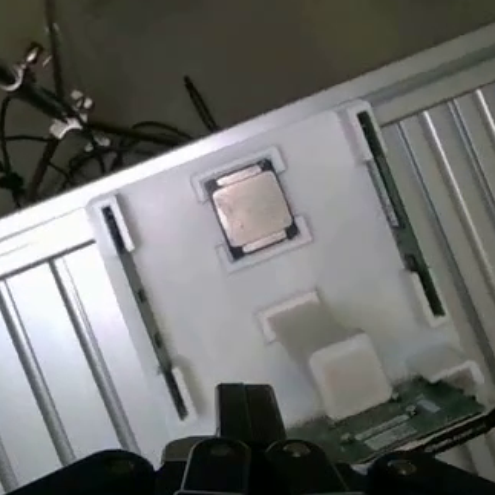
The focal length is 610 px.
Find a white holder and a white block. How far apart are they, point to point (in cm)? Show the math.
White holder: at (189, 264), depth ≈ 38.2 cm
White block: at (345, 373), depth ≈ 24.0 cm
Offset across the image ≈ 6.9 cm
Depth offset = 38.2 - 24.0 = 14.2 cm
Total distance = sqrt(offset across the image^2 + depth offset^2) = sqrt(6.9^2 + 14.2^2) = 15.8 cm
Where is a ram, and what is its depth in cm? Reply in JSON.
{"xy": [411, 423], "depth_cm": 32.2}
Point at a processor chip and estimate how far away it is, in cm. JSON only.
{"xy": [245, 207], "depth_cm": 37.2}
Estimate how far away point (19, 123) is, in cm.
122.9
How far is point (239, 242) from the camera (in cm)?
37.1
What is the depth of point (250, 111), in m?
1.24
